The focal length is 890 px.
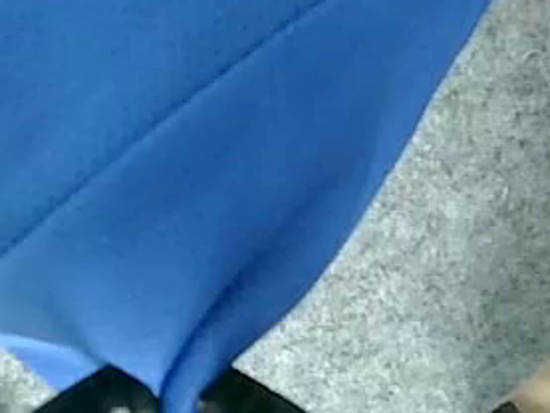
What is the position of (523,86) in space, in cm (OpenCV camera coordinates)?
(4.9, -2.4, 18.2)

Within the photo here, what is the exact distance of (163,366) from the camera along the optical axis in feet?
0.431

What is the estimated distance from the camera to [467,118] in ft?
0.597

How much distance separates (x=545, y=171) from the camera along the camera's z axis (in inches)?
7.56

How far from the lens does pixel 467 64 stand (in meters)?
0.177

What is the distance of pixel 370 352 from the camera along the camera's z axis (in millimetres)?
200

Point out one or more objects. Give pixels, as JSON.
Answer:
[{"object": "blue shirt", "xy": [145, 48]}]

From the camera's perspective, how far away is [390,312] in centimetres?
19.7

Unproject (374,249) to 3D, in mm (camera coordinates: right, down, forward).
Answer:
(21, 9, 190)

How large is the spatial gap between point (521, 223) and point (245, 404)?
9.8cm

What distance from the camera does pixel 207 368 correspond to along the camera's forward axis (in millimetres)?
129

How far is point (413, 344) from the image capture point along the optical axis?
0.202 meters

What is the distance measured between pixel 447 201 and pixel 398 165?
1.5cm
